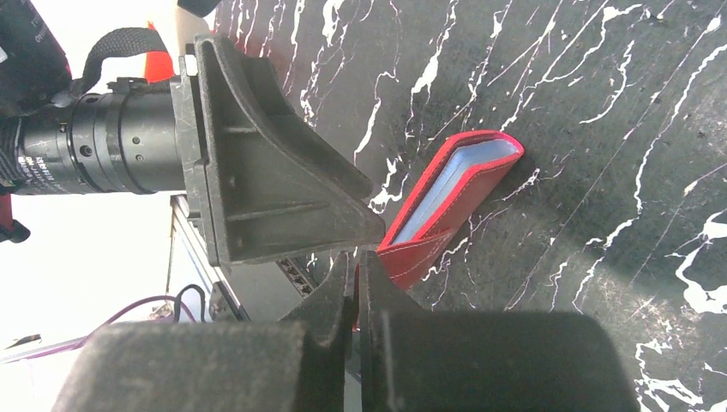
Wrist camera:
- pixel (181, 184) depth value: 20 centimetres
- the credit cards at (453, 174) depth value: 18 centimetres
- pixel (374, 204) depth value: 30 centimetres
